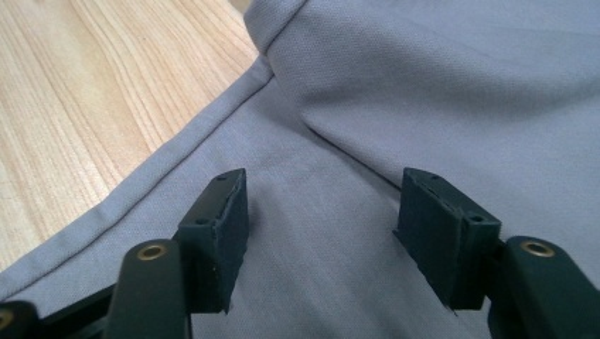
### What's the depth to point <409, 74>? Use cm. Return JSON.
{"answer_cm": 12.3}

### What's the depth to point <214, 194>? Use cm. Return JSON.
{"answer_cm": 7.9}

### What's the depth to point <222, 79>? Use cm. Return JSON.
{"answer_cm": 13.4}

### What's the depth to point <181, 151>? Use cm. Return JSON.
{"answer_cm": 12.4}

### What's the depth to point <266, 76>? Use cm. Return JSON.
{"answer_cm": 13.3}

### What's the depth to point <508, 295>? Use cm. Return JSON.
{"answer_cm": 6.1}

